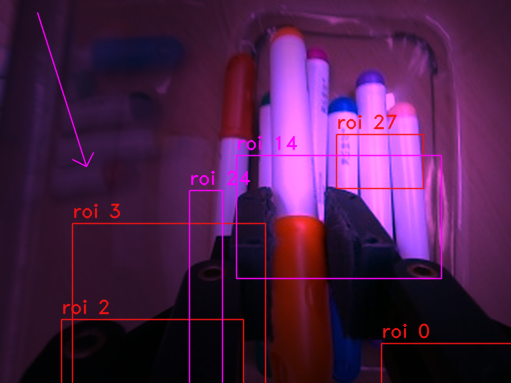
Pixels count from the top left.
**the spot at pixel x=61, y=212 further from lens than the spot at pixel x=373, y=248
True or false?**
true

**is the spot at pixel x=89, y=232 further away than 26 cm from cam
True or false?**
false

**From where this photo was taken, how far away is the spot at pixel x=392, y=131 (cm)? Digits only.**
16.8

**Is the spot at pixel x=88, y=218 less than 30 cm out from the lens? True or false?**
true

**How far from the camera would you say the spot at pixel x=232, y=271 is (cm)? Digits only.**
7.1

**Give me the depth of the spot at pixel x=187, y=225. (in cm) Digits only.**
18.4

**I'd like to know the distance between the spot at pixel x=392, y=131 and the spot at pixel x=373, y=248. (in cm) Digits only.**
11.1

